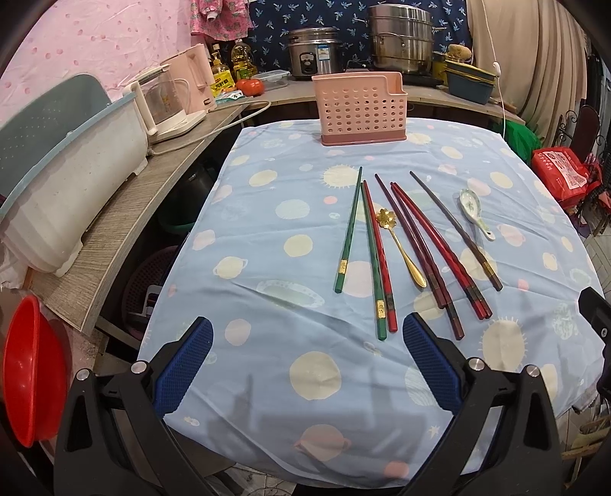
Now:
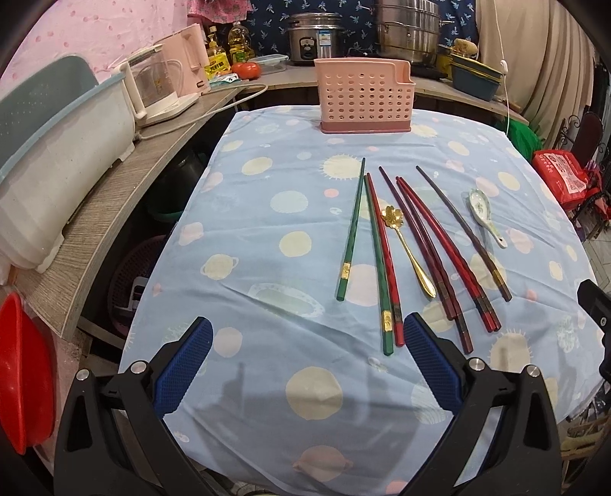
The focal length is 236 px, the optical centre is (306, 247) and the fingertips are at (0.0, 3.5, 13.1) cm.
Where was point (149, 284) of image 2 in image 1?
[164, 287]
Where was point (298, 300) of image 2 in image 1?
[301, 294]
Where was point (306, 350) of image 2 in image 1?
[307, 337]
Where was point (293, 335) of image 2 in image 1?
[296, 324]
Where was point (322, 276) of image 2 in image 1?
[322, 273]
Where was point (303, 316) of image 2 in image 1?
[305, 306]
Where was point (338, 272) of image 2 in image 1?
[336, 268]
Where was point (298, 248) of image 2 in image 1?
[300, 249]
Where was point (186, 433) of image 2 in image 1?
[196, 416]
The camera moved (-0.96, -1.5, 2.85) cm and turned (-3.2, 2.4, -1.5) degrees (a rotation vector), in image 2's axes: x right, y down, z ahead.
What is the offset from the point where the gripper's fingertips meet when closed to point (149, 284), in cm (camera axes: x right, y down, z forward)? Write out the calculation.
Same point in image 1: (164, 287)
Lens distortion: too large to triangulate
Depth ≈ 24.9 cm
Right of the camera ≈ -20.0 cm
Down from the camera ≈ 4.7 cm
From the fingertips = (right, down, depth) - fingertips = (-20.0, 4.7, 24.9) - (0.0, 3.5, 13.1) = (-20.0, 1.2, 11.8) cm
Is that point where the fingertips would close? no
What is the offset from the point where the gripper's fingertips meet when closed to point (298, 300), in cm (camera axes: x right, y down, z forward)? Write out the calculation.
Same point in image 1: (301, 294)
Lens distortion: small
Without the rotation = (301, 294) rotated by (3.2, -2.4, 1.5) degrees = (290, 280)
Disparity in y = 280 - 300 = -20 px
Pixels from centre = 280 - 247 = 33 px
Depth = (focal length × move down - pixels from centre × move ahead) / disparity = (236 × (-1.5) - 33 × 2.85) / (-20) = (-354 - 94.05) / (-20) = -448.05 / (-20) = 22.4 cm
Right of the camera ≈ -0.7 cm
Down from the camera ≈ 5.2 cm
From the fingertips = (right, down, depth) - fingertips = (-0.7, 5.2, 22.4) - (0.0, 3.5, 13.1) = (-0.7, 1.7, 9.3) cm
Is that point where the fingertips would close? no
